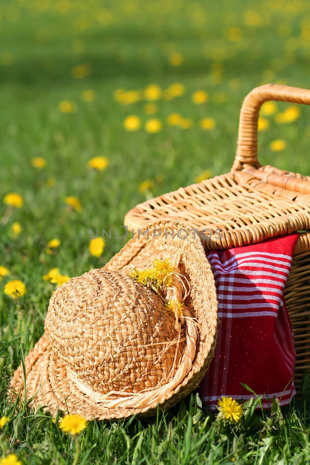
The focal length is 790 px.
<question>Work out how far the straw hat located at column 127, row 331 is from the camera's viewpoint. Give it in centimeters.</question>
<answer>Roughly 111.7 cm.</answer>
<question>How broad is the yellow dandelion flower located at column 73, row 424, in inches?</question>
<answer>Roughly 1.5 in.</answer>
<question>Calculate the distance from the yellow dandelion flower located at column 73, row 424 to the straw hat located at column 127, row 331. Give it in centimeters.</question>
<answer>Roughly 14.8 cm.</answer>
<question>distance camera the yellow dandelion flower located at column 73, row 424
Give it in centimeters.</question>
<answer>Roughly 106.5 cm.</answer>
